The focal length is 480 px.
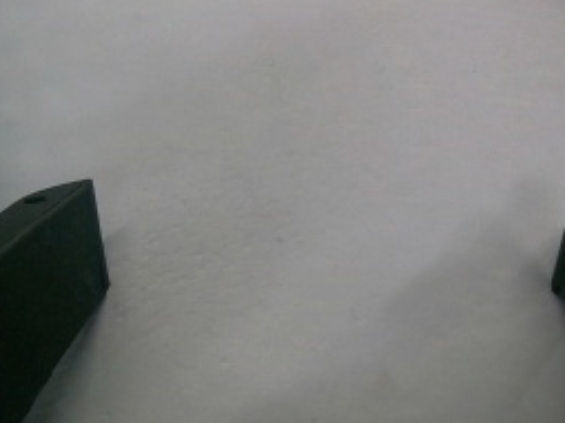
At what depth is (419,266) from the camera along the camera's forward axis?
99mm

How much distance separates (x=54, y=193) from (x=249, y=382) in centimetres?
4.8

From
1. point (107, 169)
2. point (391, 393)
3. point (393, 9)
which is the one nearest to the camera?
point (391, 393)

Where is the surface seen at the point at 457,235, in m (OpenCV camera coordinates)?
(0.038, 0.005, 0.102)

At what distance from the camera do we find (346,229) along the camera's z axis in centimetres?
10.3

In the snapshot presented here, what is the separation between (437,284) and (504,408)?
0.03 meters

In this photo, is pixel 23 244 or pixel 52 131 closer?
pixel 23 244

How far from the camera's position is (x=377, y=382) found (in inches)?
3.54

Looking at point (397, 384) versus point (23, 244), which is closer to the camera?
point (23, 244)

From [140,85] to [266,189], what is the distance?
42 mm

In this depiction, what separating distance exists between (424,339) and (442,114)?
55 mm

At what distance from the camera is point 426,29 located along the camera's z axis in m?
0.13

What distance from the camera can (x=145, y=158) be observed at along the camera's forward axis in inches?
4.34

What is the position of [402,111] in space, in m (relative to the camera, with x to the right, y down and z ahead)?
(0.029, -0.024, 0.115)

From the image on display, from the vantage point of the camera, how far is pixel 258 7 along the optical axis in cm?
12.9

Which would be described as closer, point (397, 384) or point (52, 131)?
point (397, 384)

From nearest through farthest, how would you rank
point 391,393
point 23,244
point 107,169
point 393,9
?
point 23,244 < point 391,393 < point 107,169 < point 393,9

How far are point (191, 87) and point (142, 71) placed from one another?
0.01 meters

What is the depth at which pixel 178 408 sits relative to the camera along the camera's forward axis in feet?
0.29

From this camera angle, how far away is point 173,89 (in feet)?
0.39

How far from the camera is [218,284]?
0.10 meters

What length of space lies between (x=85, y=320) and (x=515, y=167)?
0.314 feet

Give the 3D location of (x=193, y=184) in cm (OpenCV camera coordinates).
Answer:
(-1.9, -0.6, 10.7)
